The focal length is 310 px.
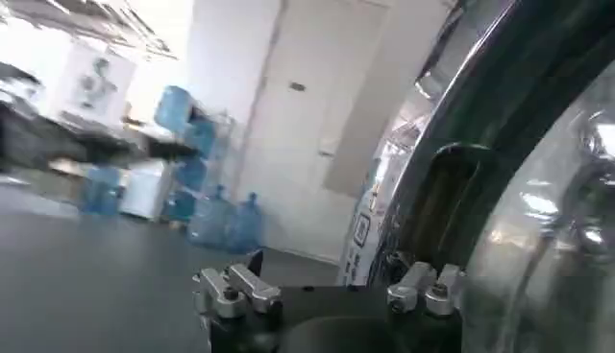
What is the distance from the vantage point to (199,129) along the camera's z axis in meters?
2.880

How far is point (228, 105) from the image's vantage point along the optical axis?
10.046 ft

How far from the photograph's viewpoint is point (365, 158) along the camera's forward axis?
4.547ft

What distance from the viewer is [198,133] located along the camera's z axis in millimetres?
2880

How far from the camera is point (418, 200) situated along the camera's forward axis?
0.620 feet

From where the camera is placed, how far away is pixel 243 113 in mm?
3076

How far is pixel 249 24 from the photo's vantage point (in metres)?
3.095

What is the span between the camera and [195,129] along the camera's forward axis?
287.5cm

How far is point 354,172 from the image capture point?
139.3 cm
